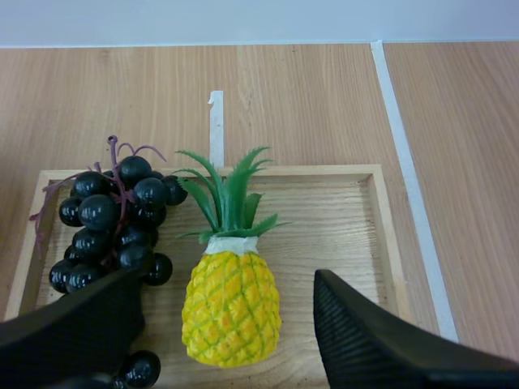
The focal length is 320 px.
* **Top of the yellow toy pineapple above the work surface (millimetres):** 70
